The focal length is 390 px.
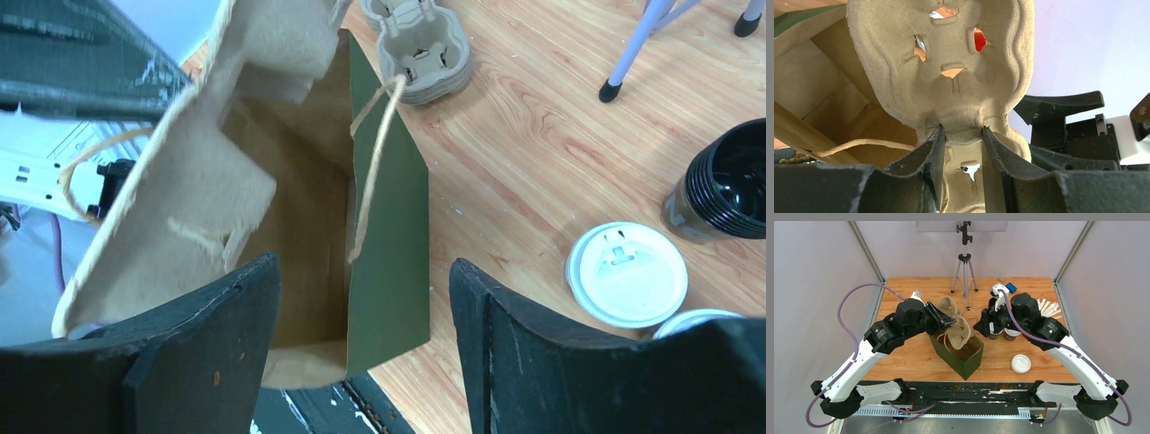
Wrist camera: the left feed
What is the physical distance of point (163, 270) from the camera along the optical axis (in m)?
0.124

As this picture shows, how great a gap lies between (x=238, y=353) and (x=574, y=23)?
0.559 m

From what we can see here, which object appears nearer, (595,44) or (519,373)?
(519,373)

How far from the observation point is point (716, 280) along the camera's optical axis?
38.9cm

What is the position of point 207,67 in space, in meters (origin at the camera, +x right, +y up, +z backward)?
(-0.060, 0.052, -0.136)

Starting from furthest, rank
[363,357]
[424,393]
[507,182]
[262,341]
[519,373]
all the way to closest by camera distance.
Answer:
[507,182] > [424,393] > [363,357] > [262,341] > [519,373]

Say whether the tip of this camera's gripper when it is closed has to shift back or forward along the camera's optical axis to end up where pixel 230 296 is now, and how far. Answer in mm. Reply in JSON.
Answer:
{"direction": "back", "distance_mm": 48}

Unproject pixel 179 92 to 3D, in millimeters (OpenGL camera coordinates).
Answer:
(-77, 47, -148)

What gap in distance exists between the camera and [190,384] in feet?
0.262

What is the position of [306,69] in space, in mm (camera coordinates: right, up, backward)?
(-31, 61, -164)

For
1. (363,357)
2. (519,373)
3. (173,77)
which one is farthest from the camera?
(363,357)

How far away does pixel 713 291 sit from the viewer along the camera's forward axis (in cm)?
38.8

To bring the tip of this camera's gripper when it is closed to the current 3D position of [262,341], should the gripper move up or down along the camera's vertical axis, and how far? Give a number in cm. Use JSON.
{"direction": "down", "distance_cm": 2.3}

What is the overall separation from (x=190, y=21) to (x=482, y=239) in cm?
62.8

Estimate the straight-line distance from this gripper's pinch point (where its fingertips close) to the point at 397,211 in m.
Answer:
0.174

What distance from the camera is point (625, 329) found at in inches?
15.31

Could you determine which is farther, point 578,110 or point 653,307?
point 578,110

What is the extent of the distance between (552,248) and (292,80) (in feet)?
1.201

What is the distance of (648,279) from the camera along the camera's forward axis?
12.45 inches

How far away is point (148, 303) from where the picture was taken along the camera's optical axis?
12.4cm

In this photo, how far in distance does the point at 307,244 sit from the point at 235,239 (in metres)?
0.260

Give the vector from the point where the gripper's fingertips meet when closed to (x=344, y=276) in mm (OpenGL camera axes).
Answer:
(-37, -60, -339)

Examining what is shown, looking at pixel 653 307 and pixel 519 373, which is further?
pixel 653 307

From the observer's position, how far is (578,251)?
34.0cm

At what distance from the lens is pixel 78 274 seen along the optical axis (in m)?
0.107

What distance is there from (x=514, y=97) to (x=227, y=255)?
1.475ft

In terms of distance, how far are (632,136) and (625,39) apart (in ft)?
0.420
